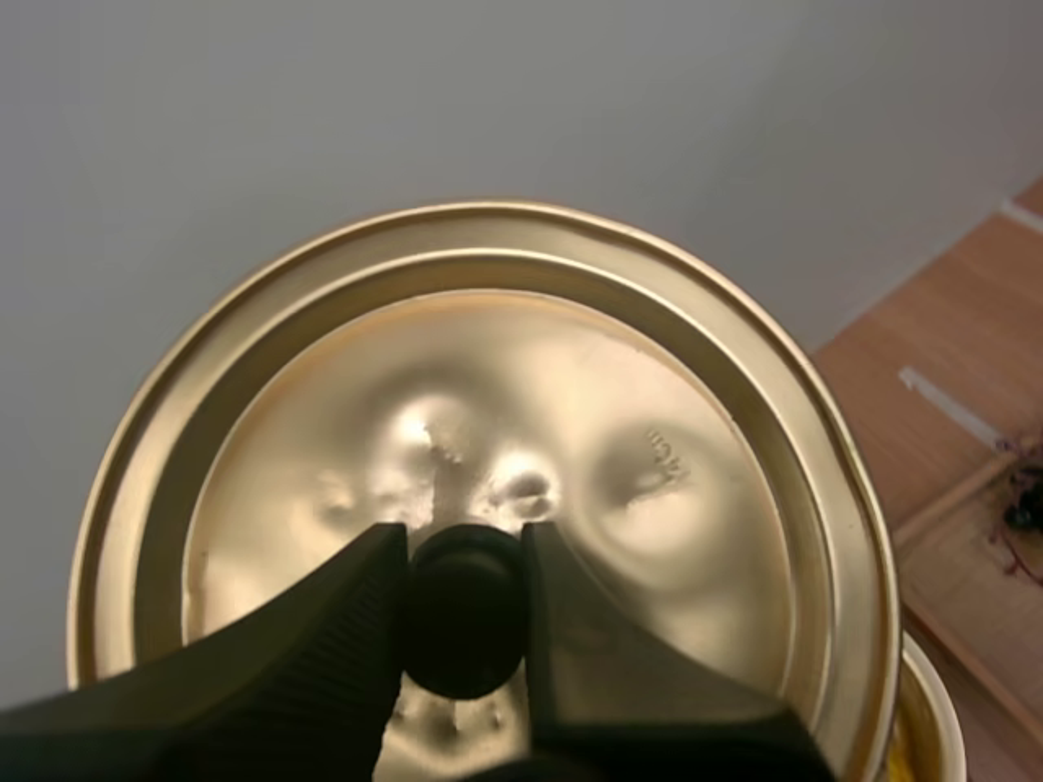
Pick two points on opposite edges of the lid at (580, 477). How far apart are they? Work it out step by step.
True size ≈ 15.9 cm
Edges: (124, 422), (878, 514)
Size in the image = sqrt((878 - 124)^2 + (514 - 422)^2) = 760 px
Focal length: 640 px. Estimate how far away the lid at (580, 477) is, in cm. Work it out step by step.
Distance = focal length * true size / size in the image = 640 * 15.9 / 760 = 13.4 cm
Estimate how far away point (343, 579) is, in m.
0.092
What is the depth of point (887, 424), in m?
0.472
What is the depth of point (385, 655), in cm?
10.2
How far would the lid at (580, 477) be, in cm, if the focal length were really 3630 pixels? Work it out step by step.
Distance = focal length * true size / size in the image = 3630 * 15.9 / 760 = 75.9 cm
